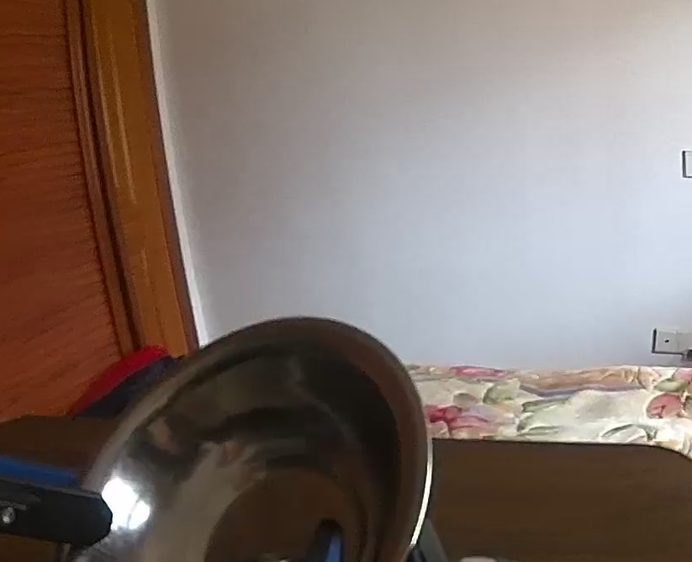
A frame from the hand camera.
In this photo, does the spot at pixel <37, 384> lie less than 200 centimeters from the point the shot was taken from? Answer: Yes.
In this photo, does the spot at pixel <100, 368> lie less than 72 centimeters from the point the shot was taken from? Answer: No.
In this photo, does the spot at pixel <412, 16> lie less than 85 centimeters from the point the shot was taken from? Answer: No.
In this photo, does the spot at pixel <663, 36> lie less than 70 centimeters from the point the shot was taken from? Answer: No.
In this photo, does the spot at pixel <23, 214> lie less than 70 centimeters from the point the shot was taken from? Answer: No.
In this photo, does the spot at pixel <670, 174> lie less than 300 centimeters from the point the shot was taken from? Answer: Yes.
